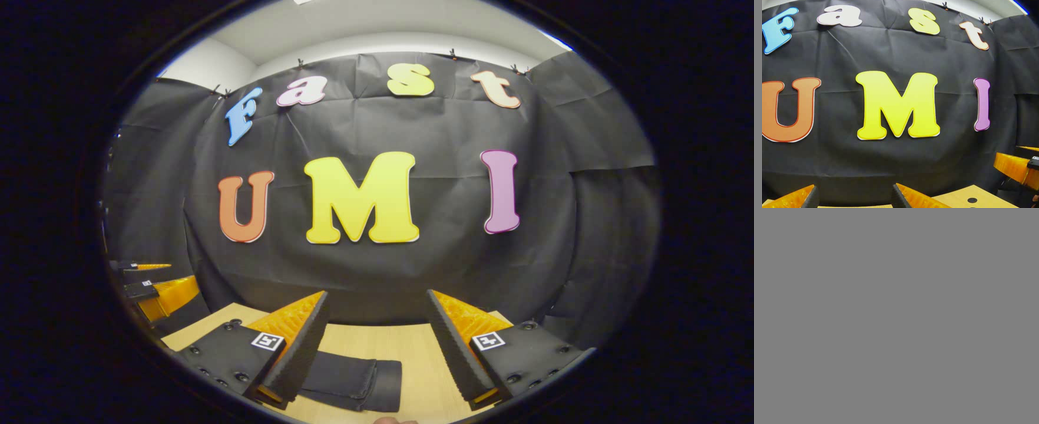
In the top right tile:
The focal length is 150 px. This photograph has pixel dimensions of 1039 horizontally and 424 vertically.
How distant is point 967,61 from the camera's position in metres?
0.707

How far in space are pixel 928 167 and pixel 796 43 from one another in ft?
2.693

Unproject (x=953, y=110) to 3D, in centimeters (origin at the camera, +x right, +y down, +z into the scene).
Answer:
(23.6, 2.4, 63.7)

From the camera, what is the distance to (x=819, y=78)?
49.5 centimetres

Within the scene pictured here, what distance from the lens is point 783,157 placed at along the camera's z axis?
0.395 m

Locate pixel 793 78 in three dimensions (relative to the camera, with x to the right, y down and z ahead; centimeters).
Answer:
(-39.6, -13.0, 46.4)

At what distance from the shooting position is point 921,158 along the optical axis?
0.566 meters

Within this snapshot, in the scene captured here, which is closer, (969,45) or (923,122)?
(923,122)

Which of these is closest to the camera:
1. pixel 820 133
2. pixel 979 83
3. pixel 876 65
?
pixel 820 133

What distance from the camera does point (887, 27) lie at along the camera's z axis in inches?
23.89

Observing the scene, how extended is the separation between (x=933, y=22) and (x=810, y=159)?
926 millimetres

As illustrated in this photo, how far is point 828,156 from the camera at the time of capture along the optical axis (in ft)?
1.487

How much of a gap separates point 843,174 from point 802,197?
1.472ft

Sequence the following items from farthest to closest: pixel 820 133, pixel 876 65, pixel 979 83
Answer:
pixel 979 83
pixel 876 65
pixel 820 133

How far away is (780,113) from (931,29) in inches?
31.88

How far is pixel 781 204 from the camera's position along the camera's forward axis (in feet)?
0.187

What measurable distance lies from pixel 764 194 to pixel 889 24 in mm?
1097

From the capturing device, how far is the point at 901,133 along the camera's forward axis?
555 millimetres

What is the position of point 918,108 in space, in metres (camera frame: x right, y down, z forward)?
(0.070, 0.021, 0.587)

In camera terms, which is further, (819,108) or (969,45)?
(969,45)

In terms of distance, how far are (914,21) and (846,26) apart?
33.2 centimetres

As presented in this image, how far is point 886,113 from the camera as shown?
548mm

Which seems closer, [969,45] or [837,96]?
[837,96]
